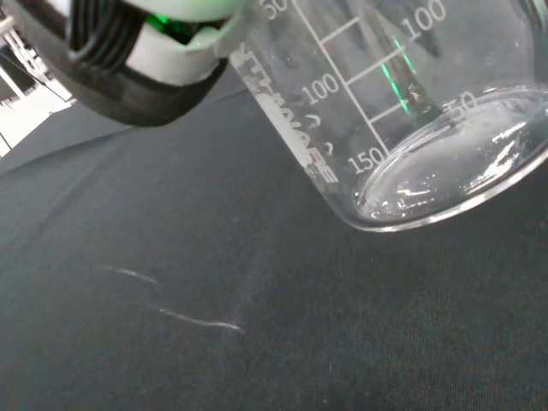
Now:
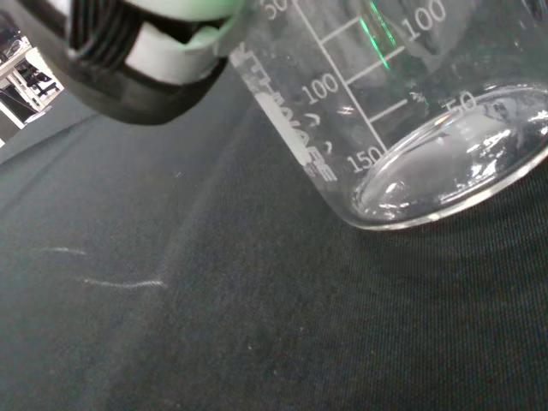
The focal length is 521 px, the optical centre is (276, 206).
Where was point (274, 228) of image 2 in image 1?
[337, 294]
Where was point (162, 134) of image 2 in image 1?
[211, 168]
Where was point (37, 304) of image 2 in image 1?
[115, 324]
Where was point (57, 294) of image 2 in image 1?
[134, 318]
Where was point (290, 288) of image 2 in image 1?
[358, 355]
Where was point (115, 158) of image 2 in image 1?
[165, 183]
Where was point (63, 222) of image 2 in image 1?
[123, 242]
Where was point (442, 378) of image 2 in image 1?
out of view
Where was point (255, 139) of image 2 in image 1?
[309, 198]
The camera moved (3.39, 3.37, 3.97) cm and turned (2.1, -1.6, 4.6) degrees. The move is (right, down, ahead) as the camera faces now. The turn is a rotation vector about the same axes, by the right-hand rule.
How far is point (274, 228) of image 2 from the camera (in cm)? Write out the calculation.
Same point in image 1: (337, 294)
Lens distortion: small
Corrected for the turn = (337, 294) rotated by (-2.1, 1.6, -4.6) degrees = (360, 308)
Disparity in x = 360 - 274 = 86 px
Pixels from centre = 360 - 276 = 84 px
Depth = (focal length * move right - pixels from centre * move ahead) / disparity = (521 * 3.39 - 84 * 3.97) / 86 = (1766.19 - 333.48) / 86 = 1432.71 / 86 = 16.7 cm
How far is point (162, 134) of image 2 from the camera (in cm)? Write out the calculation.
Same point in image 1: (211, 168)
Lens distortion: small
Corrected for the turn = (211, 168) rotated by (-2.1, 1.6, -4.6) degrees = (224, 192)
Disparity in x = 224 - 162 = 62 px
Pixels from centre = 224 - 276 = -52 px
Depth = (focal length * move right - pixels from centre * move ahead) / disparity = (521 * 3.39 - (-52) * 3.97) / 62 = (1766.19 - (-206.44)) / 62 = 1972.63 / 62 = 31.8 cm
